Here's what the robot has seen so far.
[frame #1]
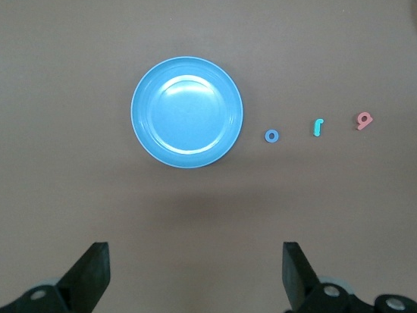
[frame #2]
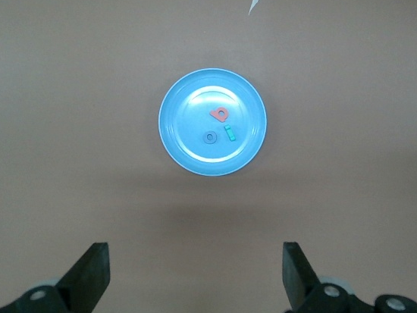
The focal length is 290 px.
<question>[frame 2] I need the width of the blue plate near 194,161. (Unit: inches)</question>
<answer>~7.8 inches</answer>
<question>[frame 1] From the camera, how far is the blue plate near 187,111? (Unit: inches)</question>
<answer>~21.1 inches</answer>
